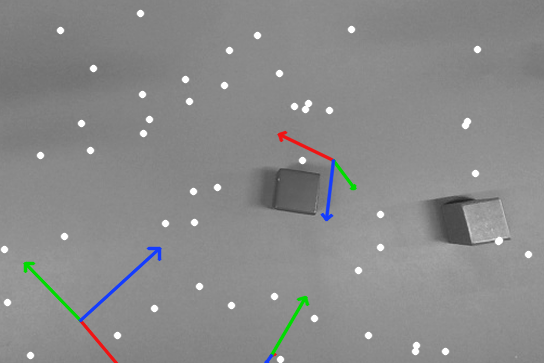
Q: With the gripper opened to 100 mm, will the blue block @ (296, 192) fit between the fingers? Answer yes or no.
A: yes
